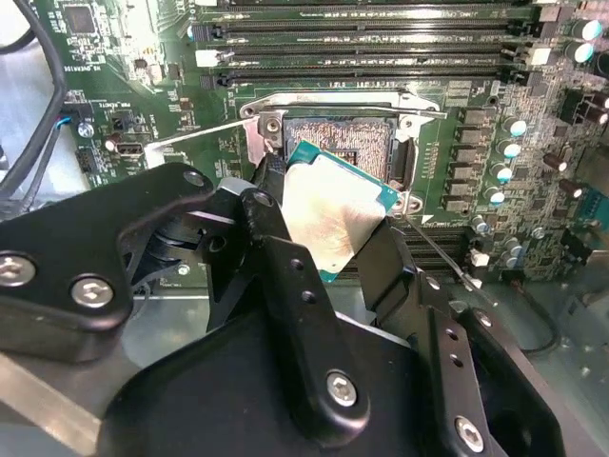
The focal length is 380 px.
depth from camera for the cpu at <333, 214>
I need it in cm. Somewhere near 14.4 cm.
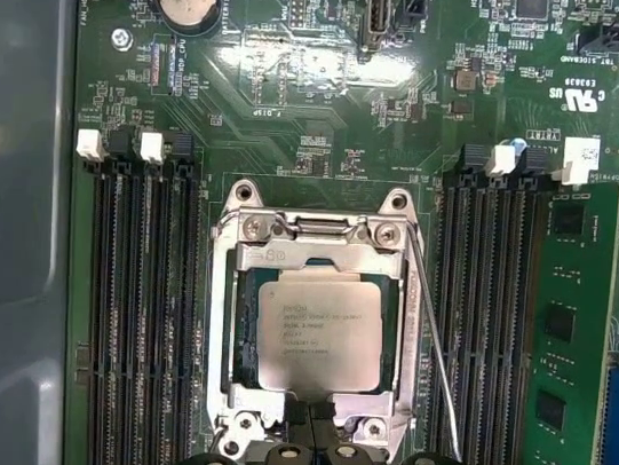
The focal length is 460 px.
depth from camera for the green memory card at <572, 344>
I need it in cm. Somewhere near 14.7 cm.
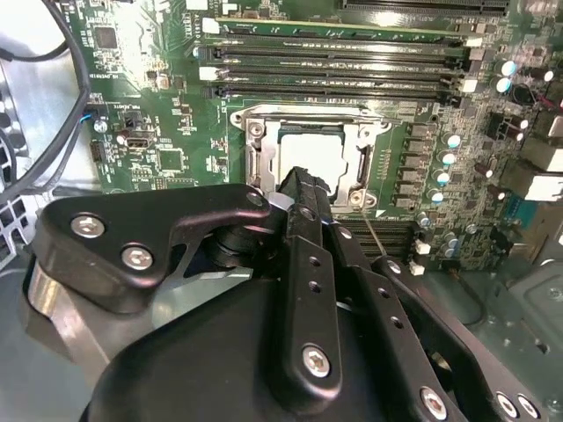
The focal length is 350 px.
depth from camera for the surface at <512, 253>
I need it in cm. Somewhere near 24.5 cm.
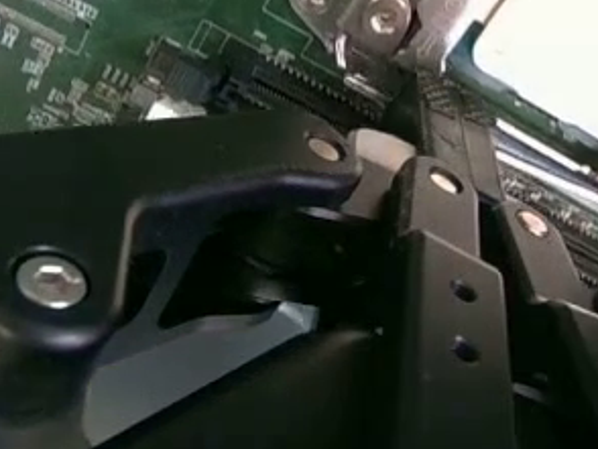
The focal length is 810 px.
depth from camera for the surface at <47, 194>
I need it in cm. Somewhere near 8.1 cm.
